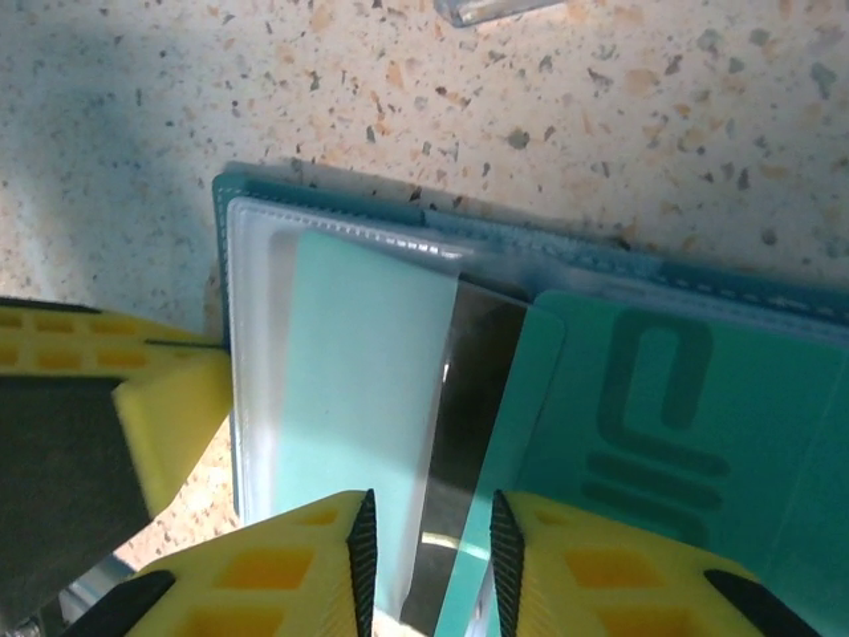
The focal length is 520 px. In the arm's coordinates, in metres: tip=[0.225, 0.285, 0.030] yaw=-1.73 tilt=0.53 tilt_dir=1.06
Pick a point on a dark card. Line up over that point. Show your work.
Dark card: pixel (467, 385)
Going straight down, the gripper lands at: (464, 481)
Offset right in the image ≈ 0.001 m
Offset up in the image ≈ 0.021 m
Image right, in the arm's axes = (cos(yaw), sin(yaw)) = (cos(-1.73), sin(-1.73)) = (-0.159, -0.987)
Image up, in the arm's axes = (-sin(yaw), cos(yaw)) = (0.987, -0.159)
Move = offset right · image right + offset up · image up = 0.001 · (-0.159, -0.987) + 0.021 · (0.987, -0.159) = (0.021, -0.004) m
New position = tip + move = (0.225, 0.285) + (0.021, -0.004) = (0.246, 0.281) m
Distance to move = √(0.021² + (-0.004)²) = 0.021 m
Lined up to begin with (within 0.02 m)? 0.021 ≥ 0.02, so no
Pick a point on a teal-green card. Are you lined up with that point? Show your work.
Teal-green card: pixel (650, 425)
Going straight down, the gripper lands at: (464, 481)
Offset right in the image ≈ 0.032 m
Offset up in the image ≈ 0.020 m
Image right, in the arm's axes = (cos(yaw), sin(yaw)) = (cos(-1.73), sin(-1.73)) = (-0.159, -0.987)
Image up, in the arm's axes = (-sin(yaw), cos(yaw)) = (0.987, -0.159)
Move = offset right · image right + offset up · image up = 0.032 · (-0.159, -0.987) + 0.020 · (0.987, -0.159) = (0.015, -0.035) m
New position = tip + move = (0.225, 0.285) + (0.015, -0.035) = (0.240, 0.250) m
Distance to move = √(0.015² + (-0.035)²) = 0.038 m
Lined up (within 0.02 m)? 0.038 ≥ 0.02, so no
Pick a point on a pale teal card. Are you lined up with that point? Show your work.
Pale teal card: pixel (358, 358)
Going straight down, the gripper lands at: (464, 481)
Offset right in the image ≈ -0.025 m
Offset up in the image ≈ 0.022 m
Image right, in the arm's axes = (cos(yaw), sin(yaw)) = (cos(-1.73), sin(-1.73)) = (-0.159, -0.987)
Image up, in the arm's axes = (-sin(yaw), cos(yaw)) = (0.987, -0.159)
Move = offset right · image right + offset up · image up = -0.025 · (-0.159, -0.987) + 0.022 · (0.987, -0.159) = (0.026, 0.021) m
New position = tip + move = (0.225, 0.285) + (0.026, 0.021) = (0.251, 0.306) m
Distance to move = √(0.026² + 0.021²) = 0.033 m
Lined up (within 0.02 m)? 0.033 ≥ 0.02, so no
